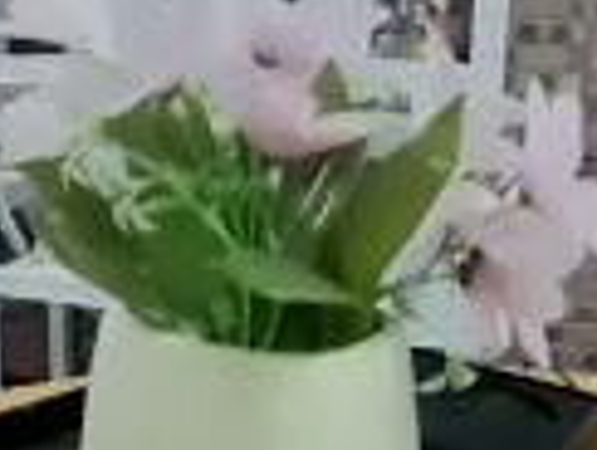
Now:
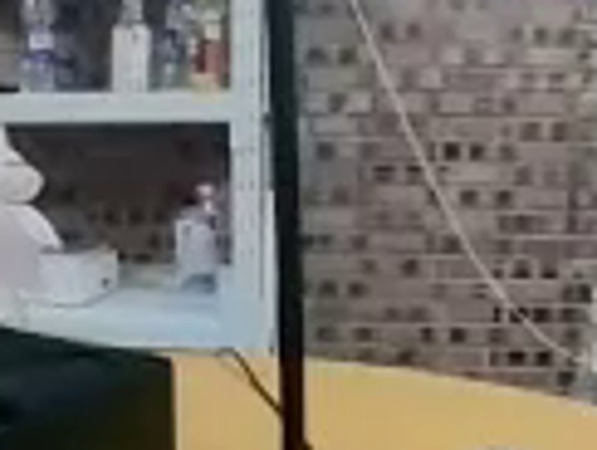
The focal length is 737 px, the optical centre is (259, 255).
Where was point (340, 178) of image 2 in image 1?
hidden
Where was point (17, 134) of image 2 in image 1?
hidden
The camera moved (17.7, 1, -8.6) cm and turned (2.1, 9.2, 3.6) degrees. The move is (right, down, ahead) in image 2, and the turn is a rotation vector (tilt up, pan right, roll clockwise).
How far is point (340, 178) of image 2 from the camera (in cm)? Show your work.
Same point in image 1: hidden, so can't triangulate
Depth by eye ≈ 185.6 cm
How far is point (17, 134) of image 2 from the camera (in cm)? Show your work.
Same point in image 1: hidden, so can't triangulate
Depth by eye ≈ 193.7 cm
